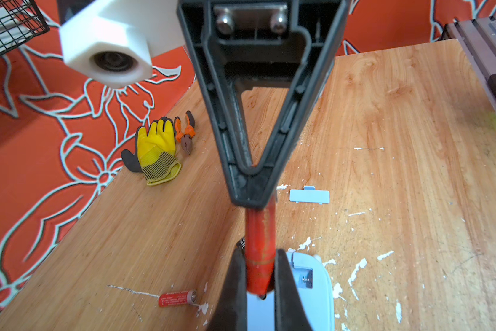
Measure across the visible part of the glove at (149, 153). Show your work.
Actual span ≈ 12.9 cm
Opposite edges: (123, 162), (175, 145)
Apparent span = √((175 - 123)² + (162 - 145)²) = 55 px
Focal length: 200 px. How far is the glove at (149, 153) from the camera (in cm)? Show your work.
Depth = focal length × actual span / apparent span = 200 × 12.9 / 55 = 46.9 cm
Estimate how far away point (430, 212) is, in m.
0.23
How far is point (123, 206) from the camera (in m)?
0.40
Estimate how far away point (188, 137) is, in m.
0.46
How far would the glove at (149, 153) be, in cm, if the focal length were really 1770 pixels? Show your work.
Depth = focal length × actual span / apparent span = 1770 × 12.9 / 55 = 415.1 cm
